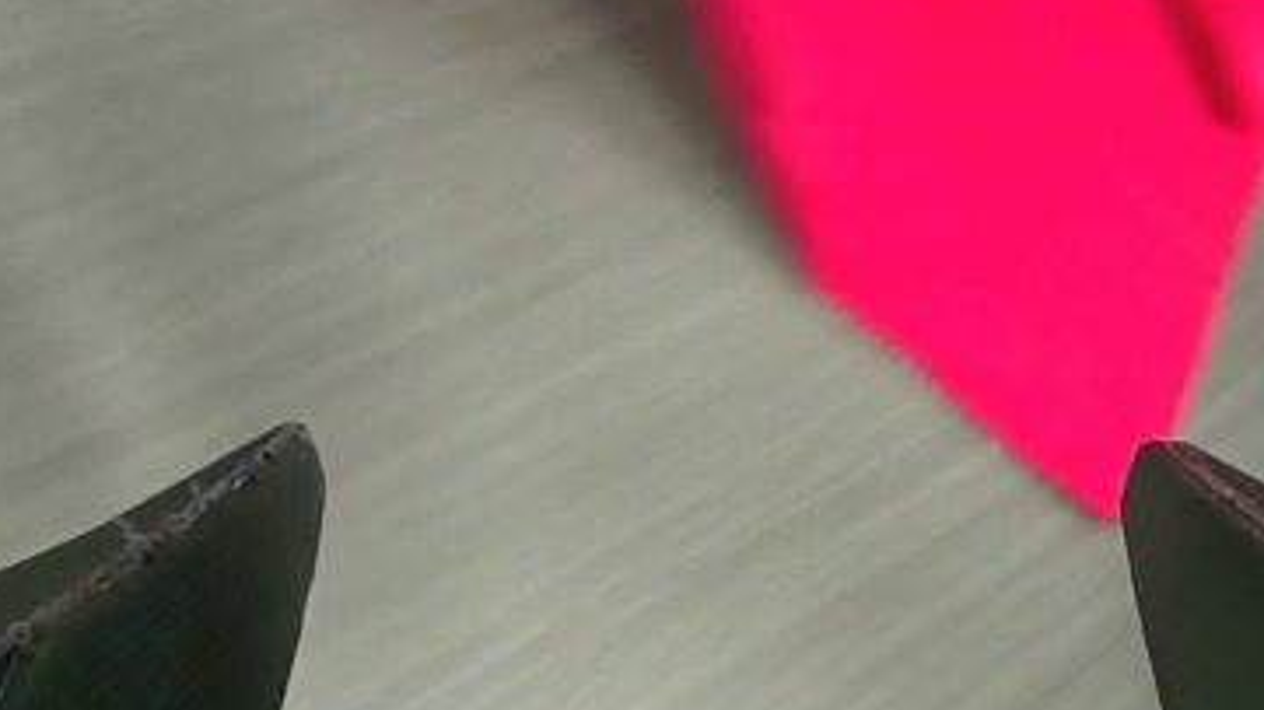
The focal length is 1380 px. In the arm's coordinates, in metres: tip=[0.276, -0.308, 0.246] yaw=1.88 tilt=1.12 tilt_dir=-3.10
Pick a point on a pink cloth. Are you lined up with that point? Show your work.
Pink cloth: pixel (1010, 29)
Going straight down, the gripper lands at: (309, 508)
Offset right in the image ≈ 0.214 m
Offset up in the image ≈ 0.160 m
Image right, in the arm's axes = (cos(yaw), sin(yaw)) = (cos(1.88), sin(1.88)) = (-0.304, 0.953)
Image up, in the arm's axes = (-sin(yaw), cos(yaw)) = (-0.953, -0.304)
Move = offset right × image right + offset up × image up = 0.214 × (-0.304, 0.953) + 0.160 × (-0.953, -0.304) = (-0.218, 0.155) m
Target = tip + move = (0.276, -0.308) + (-0.218, 0.155) = (0.058, -0.153) m
Distance to move = √((-0.218)² + 0.155²) = 0.267 m
Lined up (within 0.02 m)? 0.267 ≥ 0.02, so no
